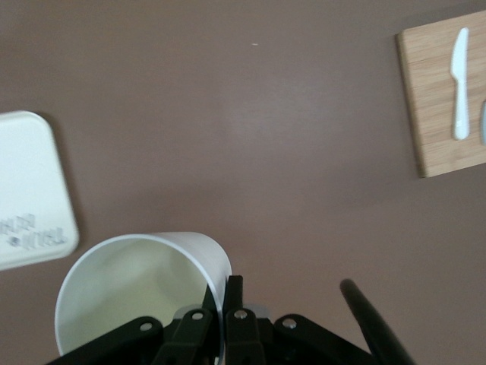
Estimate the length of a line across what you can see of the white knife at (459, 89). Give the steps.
True span ≈ 17.1 cm
Endpoints: (459, 30), (460, 140)
Span in the image = √((460 - 459)² + (140 - 30)²) = 110 px
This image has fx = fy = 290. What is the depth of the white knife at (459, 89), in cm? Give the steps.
Distance from the camera = focal length × true span / span in the image = 290 × 17.1 / 110 = 45.1 cm
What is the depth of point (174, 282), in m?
0.21
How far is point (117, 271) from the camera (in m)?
0.17
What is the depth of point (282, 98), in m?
0.46
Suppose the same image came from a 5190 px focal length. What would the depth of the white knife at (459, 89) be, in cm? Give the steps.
Distance from the camera = focal length × true span / span in the image = 5190 × 17.1 / 110 = 806.8 cm
